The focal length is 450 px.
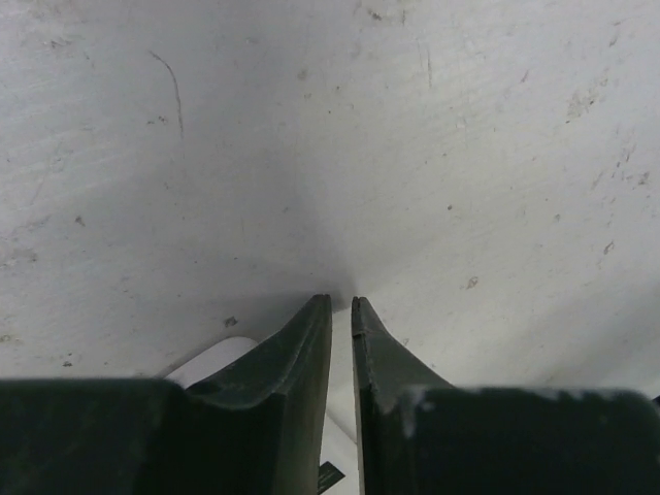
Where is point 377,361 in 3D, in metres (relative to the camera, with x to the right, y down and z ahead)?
(0.010, 0.022, 0.087)

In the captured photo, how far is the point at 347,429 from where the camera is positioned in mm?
190

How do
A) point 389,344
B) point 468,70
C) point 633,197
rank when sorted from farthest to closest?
point 633,197
point 468,70
point 389,344

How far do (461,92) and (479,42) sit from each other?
14 millimetres

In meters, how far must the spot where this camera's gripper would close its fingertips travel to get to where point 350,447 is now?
0.063

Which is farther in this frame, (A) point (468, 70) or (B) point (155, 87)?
(A) point (468, 70)

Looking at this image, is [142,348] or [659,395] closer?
[142,348]

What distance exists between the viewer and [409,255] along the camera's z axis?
15.6 centimetres

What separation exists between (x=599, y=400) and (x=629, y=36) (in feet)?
0.533

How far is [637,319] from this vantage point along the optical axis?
24.4 centimetres

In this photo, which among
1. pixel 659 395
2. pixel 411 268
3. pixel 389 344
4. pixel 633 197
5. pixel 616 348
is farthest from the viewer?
pixel 659 395

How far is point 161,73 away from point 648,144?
0.183 m

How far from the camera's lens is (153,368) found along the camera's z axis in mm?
140

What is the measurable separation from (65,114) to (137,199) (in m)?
0.024

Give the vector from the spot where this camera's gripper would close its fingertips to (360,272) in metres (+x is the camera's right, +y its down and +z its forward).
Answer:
(0.007, -0.010, 0.002)

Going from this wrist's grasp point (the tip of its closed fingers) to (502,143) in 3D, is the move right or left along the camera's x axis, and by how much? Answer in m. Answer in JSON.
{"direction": "right", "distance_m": 0.055}

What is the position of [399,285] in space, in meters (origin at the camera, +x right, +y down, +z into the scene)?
(0.025, 0.014, 0.161)

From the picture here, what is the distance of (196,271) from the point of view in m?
0.129

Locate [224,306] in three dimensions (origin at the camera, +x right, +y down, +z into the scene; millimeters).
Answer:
(-32, 18, 138)

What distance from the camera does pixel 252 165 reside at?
0.393ft

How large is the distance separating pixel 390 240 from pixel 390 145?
33 millimetres

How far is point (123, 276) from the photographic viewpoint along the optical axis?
0.400 ft

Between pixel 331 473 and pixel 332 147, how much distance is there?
12.4cm

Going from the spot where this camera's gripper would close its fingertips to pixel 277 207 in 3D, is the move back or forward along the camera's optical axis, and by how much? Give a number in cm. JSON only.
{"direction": "back", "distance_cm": 2.1}

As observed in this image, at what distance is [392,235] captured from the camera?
14.9 cm

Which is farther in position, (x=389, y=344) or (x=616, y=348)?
(x=616, y=348)

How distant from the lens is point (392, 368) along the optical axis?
0.084m
